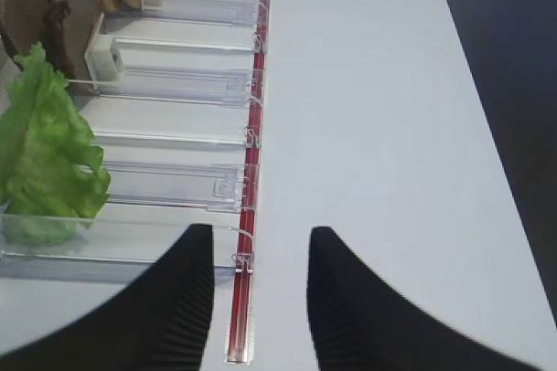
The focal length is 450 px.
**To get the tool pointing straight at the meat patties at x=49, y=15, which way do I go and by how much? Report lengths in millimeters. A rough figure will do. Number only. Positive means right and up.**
-150, 44

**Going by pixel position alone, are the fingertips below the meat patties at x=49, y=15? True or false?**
true

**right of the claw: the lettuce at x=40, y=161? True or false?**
false

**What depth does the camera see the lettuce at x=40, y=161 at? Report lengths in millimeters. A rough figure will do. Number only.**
273

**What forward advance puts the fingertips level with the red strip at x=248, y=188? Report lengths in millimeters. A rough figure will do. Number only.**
201

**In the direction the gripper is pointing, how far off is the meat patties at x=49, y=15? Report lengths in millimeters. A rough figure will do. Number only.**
227

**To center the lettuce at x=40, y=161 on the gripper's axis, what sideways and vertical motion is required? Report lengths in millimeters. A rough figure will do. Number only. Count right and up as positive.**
-136, -35

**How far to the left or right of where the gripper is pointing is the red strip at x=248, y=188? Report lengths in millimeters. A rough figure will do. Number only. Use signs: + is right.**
-12

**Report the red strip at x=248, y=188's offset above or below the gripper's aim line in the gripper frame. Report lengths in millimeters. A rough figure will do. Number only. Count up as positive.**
-79

